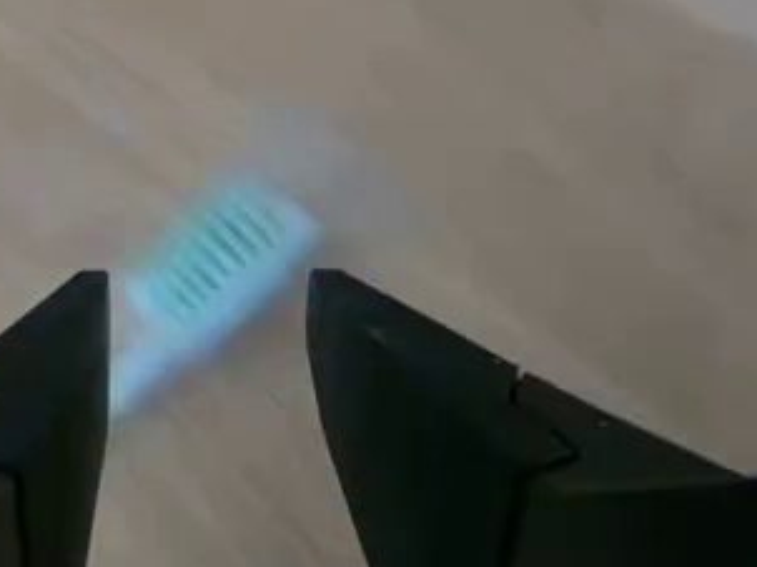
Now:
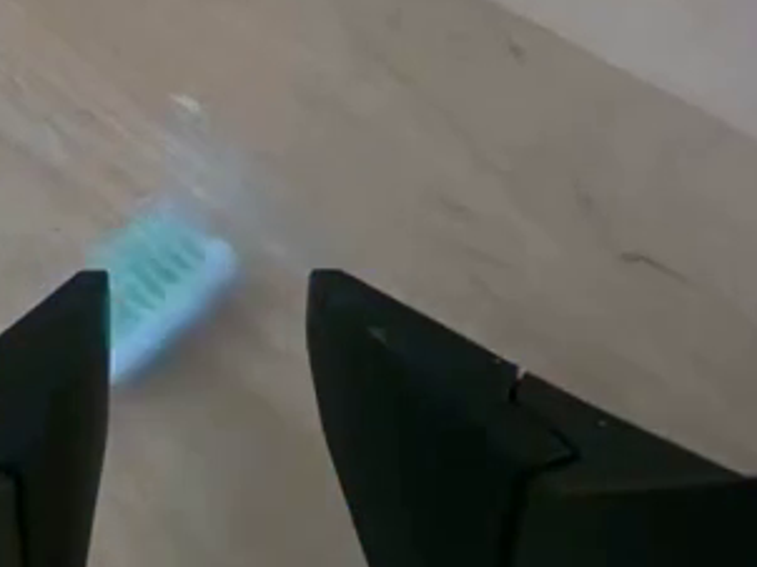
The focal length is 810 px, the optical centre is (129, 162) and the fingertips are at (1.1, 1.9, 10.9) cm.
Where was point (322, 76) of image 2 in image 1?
[390, 39]
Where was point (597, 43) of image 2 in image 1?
out of view
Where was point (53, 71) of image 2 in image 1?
[114, 42]
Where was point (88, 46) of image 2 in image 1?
[149, 15]
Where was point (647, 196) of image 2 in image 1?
[734, 150]
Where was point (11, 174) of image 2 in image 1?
[77, 145]
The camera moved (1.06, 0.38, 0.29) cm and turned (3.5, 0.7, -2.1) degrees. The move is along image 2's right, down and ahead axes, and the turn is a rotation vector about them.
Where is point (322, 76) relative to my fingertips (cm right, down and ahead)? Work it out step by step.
Match in image 1: (390, 39)
Lens distortion: small
Without the rotation = (390, 39) rotated by (-3.5, -0.7, 2.1) degrees = (381, 99)
Shift in x = 381 - 322 = 59 px
Pixels from centre = 381 - 129 = 252 px
Depth = (focal length * move right - pixels from centre * move ahead) / shift = (810 * 1.06 - 252 * 0.29) / 59 = (858.6 - 73.08) / 59 = 785.52 / 59 = 13.3 cm
Right of the camera = (x - centre x) * depth / focal length = (322 - 129) * 13.3 / 810 = 3.2 cm
Down from the camera = (y - centre y) * depth / focal length = (76 - 162) * 13.3 / 810 = -1.4 cm
Offset = (right, down, depth) - fingertips = (3.2, -1.4, 13.3) - (1.1, 1.9, 10.9) = (2.1, -3.3, 2.4) cm
Between the fingers? no
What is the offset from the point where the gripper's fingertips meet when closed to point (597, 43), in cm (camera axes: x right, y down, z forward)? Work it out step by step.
Match in image 1: out of view, so can't triangulate
Depth by eye ~ 11.5 cm
Right of the camera = (x - centre x) * depth / focal length = (597 - 129) * 11.5 / 810 = 6.6 cm
Down from the camera = (y - centre y) * depth / focal length = (43 - 162) * 11.5 / 810 = -1.7 cm
Offset = (right, down, depth) - fingertips = (6.6, -1.7, 11.5) - (1.1, 1.9, 10.9) = (5.5, -3.6, 0.6) cm
Between the fingers? no
